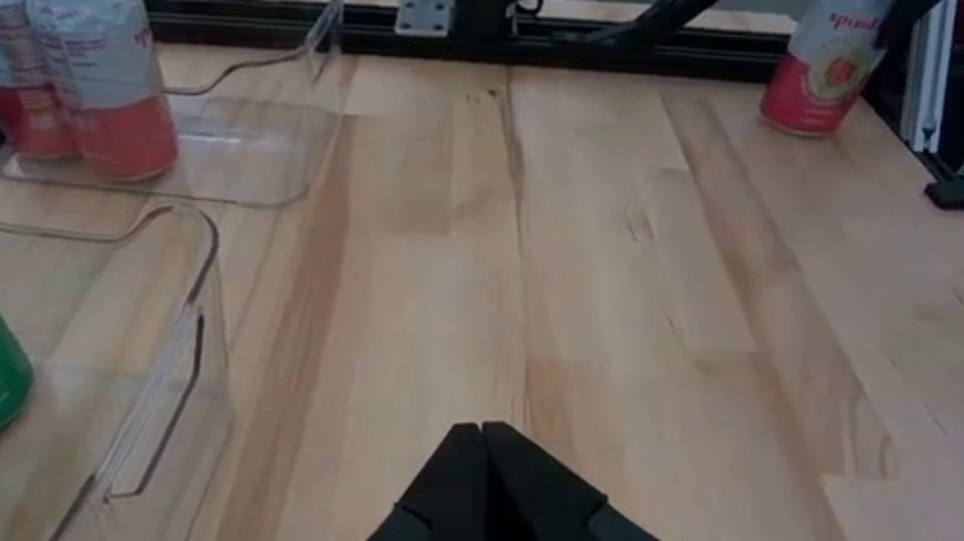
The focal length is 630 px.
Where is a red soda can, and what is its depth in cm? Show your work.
Position in the image: (829, 64)
Opposite edges: (792, 38), (868, 75)
Span in pixels = sqrt((868 - 792)**2 + (75 - 38)**2) = 85 px
Real span ~ 6.3 cm
Distance from the camera = focal length * real span / span in pixels = 630 * 6.3 / 85 = 46.7 cm
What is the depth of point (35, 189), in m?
0.438
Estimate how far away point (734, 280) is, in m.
0.400
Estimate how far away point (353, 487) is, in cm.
29.1
